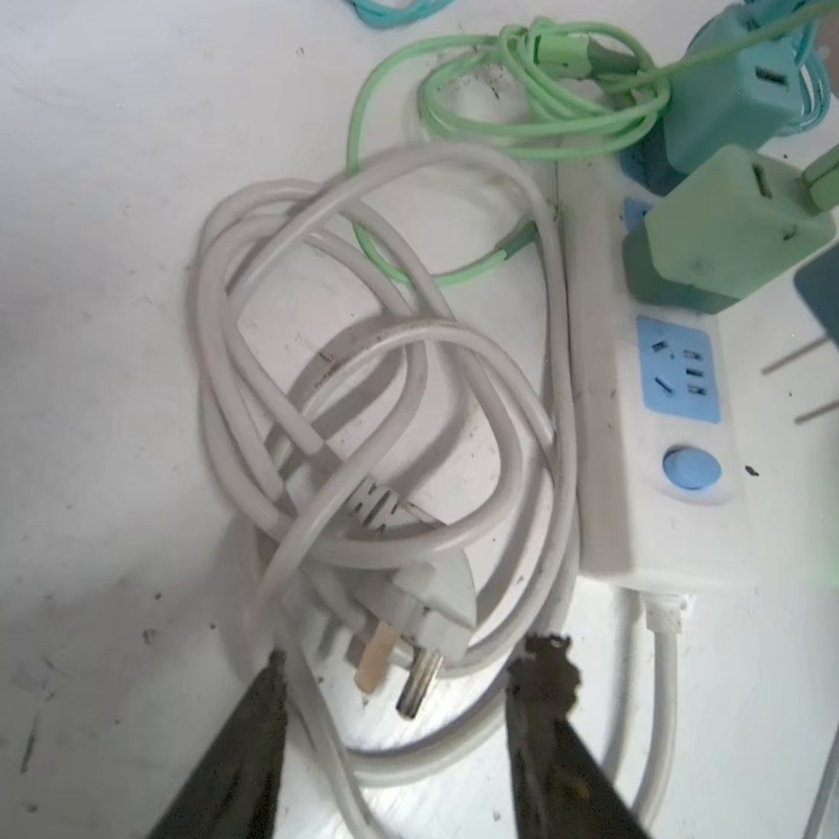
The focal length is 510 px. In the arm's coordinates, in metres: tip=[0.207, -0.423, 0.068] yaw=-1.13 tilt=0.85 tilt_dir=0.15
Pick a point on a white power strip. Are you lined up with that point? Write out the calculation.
White power strip: at (665, 537)
Spot straight below the gripper: (323, 654)
Offset right in the picture ~ 0.103 m
Offset up in the picture ~ 0.030 m
Picture right, in the arm's axes = (cos(yaw), sin(yaw)) = (cos(-1.13), sin(-1.13)) = (0.427, -0.904)
Picture up, in the arm's axes = (-sin(yaw), cos(yaw)) = (0.904, 0.427)
Move = offset right * picture right + offset up * picture up = 0.103 * (0.427, -0.904) + 0.030 * (0.904, 0.427) = (0.071, -0.080) m
Target = tip + move = (0.207, -0.423) + (0.071, -0.080) = (0.278, -0.503) m
Distance to move = sqrt(0.071**2 + (-0.080)**2) = 0.107 m
Lined up (within 0.02 m)? 0.107 >= 0.02, so no
